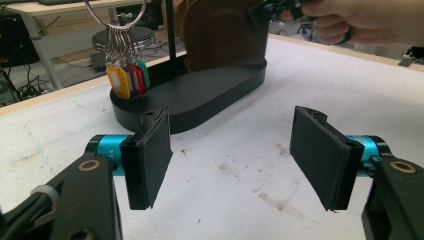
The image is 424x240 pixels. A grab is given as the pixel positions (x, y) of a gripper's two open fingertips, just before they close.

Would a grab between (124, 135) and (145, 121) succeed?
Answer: Yes

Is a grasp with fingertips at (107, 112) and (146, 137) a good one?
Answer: No

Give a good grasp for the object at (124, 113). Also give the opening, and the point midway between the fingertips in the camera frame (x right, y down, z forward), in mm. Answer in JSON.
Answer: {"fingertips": [[113, 136], [145, 117]], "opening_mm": 50, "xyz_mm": [-106, 8, 280]}

